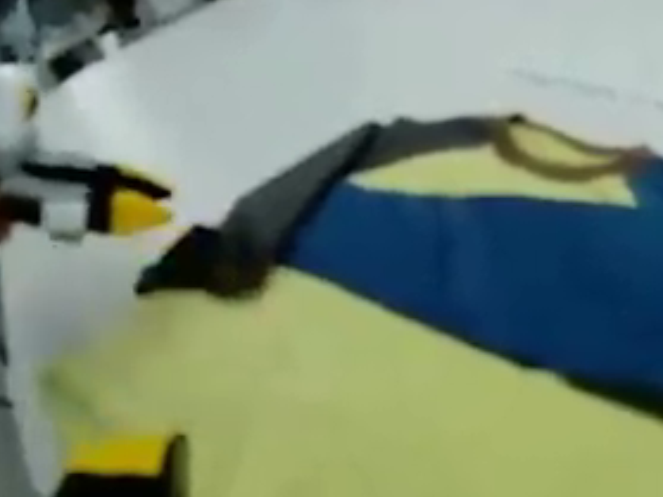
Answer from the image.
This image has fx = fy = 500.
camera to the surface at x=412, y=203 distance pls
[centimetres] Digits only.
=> 36
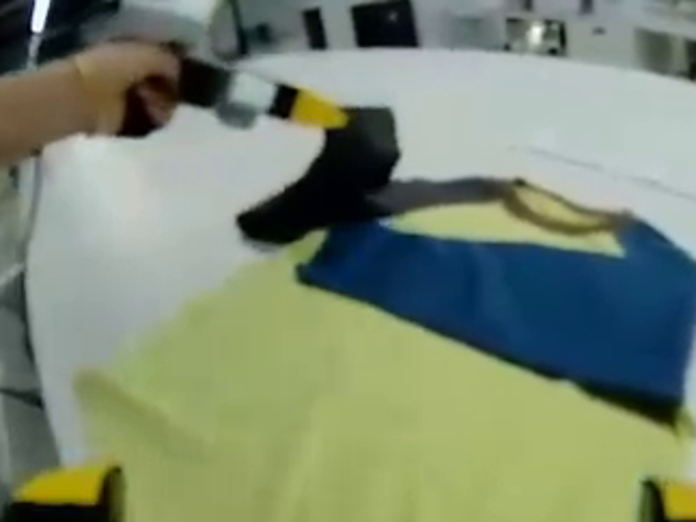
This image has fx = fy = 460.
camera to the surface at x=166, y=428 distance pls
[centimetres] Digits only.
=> 26
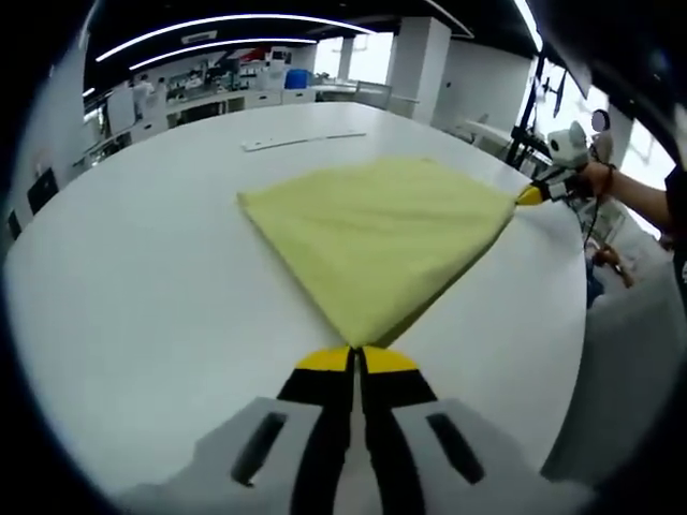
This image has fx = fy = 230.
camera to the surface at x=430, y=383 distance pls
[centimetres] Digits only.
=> 13
